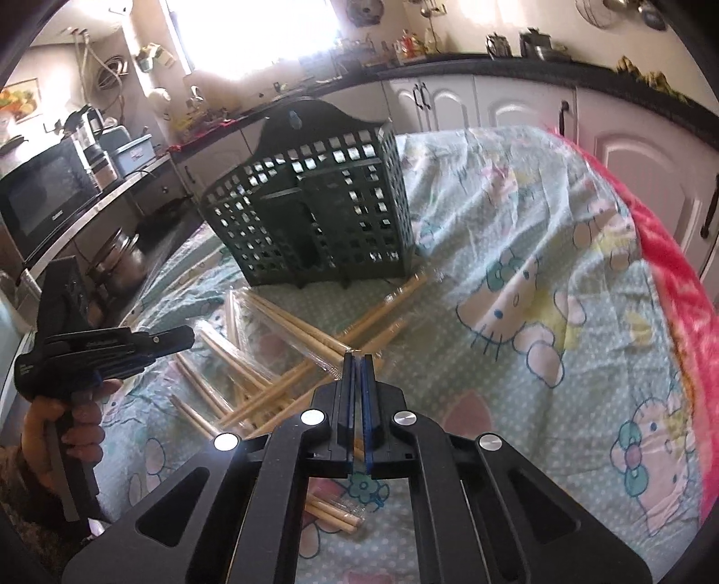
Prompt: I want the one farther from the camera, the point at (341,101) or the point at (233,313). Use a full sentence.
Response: Of the point at (341,101) and the point at (233,313), the one with the larger depth is the point at (341,101).

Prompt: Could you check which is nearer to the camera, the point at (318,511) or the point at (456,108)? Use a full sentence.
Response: Of the point at (318,511) and the point at (456,108), the camera is closer to the point at (318,511).

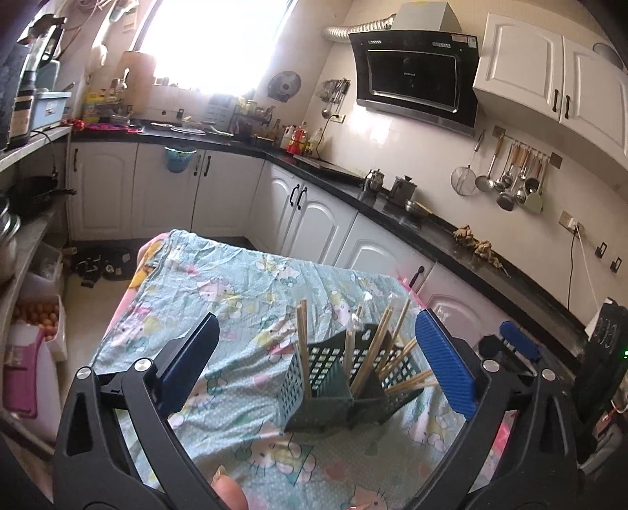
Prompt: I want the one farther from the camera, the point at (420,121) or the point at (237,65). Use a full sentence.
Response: Of the point at (420,121) and the point at (237,65), the one with the larger depth is the point at (237,65).

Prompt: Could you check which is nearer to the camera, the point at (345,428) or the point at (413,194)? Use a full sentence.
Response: Of the point at (345,428) and the point at (413,194), the camera is closer to the point at (345,428).

